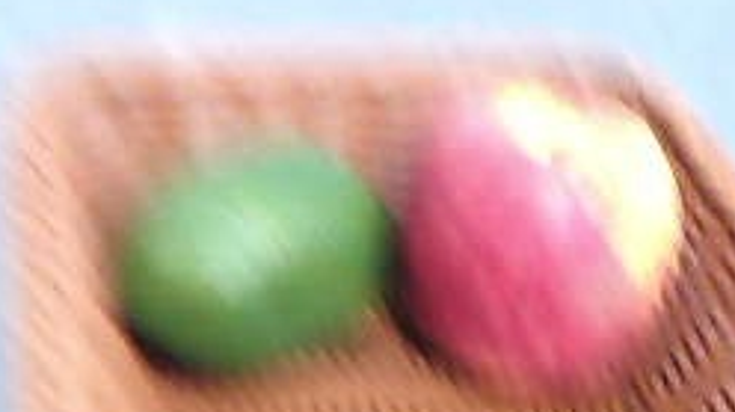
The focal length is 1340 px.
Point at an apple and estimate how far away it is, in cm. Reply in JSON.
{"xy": [543, 217], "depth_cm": 32.8}
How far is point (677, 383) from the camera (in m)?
0.360
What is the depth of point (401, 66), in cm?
40.2
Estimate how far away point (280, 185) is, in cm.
34.4
